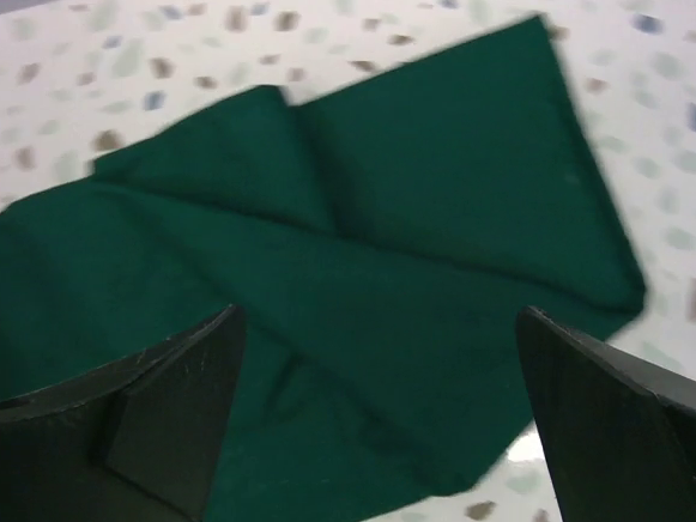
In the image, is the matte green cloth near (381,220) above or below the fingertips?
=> above
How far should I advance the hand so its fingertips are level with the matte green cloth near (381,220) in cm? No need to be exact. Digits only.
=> 15
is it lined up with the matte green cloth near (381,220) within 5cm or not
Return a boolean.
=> false
